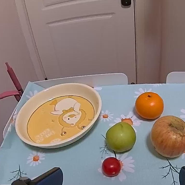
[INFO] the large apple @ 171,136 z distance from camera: 254 mm.
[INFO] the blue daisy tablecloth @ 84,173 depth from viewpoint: 294 mm.
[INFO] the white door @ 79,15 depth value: 1220 mm.
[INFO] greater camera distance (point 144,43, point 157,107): Point 144,43.
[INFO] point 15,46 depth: 1215 mm.
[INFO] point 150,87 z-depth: 459 mm.
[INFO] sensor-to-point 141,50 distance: 1322 mm.
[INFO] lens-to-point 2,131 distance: 1000 mm.
